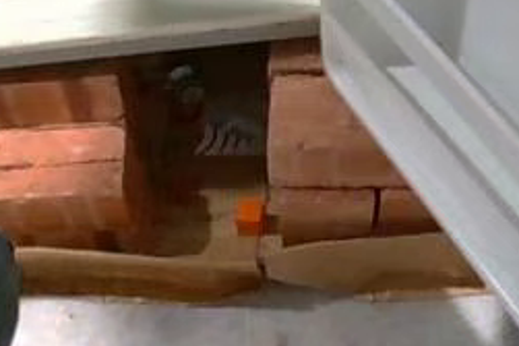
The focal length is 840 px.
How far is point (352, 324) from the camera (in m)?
0.84
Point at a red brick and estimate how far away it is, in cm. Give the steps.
Pixel: (311, 216)
Opposite edges: (276, 216), (373, 216)
Span in pixels = 373 - 276 = 97 px
True span: about 9.4 cm
Distance = focal length * true span / span in pixels = 840 * 9.4 / 97 = 81.4 cm
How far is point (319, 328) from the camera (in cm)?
84.4
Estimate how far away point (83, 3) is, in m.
0.81
